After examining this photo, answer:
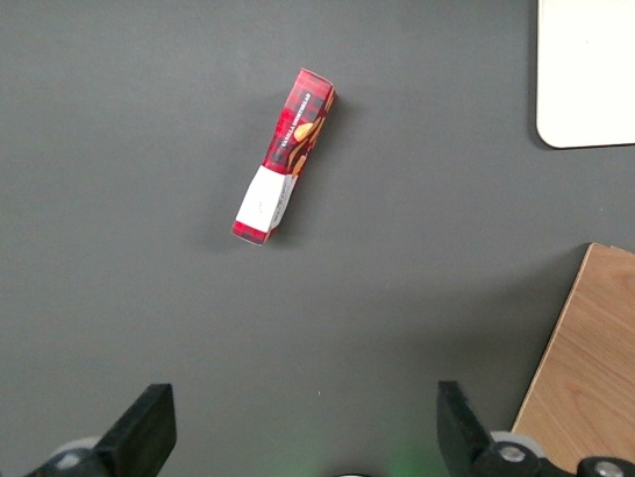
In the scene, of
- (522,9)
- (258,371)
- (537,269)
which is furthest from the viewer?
(258,371)

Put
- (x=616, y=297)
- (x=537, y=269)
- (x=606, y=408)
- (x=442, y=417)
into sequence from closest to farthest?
(x=442, y=417), (x=606, y=408), (x=616, y=297), (x=537, y=269)

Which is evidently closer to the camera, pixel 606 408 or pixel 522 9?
pixel 606 408

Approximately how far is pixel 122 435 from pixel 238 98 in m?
0.554

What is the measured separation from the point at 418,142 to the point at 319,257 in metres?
0.210

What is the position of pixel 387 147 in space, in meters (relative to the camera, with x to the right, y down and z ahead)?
(0.096, -0.125, 0.614)

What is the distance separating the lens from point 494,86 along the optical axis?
1.941 ft

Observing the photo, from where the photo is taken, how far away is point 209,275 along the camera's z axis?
0.657 m

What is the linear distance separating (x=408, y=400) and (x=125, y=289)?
453mm

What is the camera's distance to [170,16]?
59.9cm

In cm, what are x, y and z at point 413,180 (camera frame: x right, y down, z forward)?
(13.3, -7.9, 62.0)

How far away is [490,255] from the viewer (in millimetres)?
631

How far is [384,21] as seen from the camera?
58.5cm

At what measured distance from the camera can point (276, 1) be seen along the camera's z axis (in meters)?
0.589

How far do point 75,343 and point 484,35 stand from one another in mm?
728

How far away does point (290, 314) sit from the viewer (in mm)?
661

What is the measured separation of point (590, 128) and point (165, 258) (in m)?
0.616

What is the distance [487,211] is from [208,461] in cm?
57.1

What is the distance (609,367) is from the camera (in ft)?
1.663

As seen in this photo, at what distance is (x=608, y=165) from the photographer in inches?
23.66

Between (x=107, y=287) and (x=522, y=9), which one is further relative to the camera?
(x=107, y=287)

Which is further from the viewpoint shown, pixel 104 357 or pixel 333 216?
pixel 104 357

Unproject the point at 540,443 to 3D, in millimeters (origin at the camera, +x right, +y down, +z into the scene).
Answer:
(296, 273, 582)
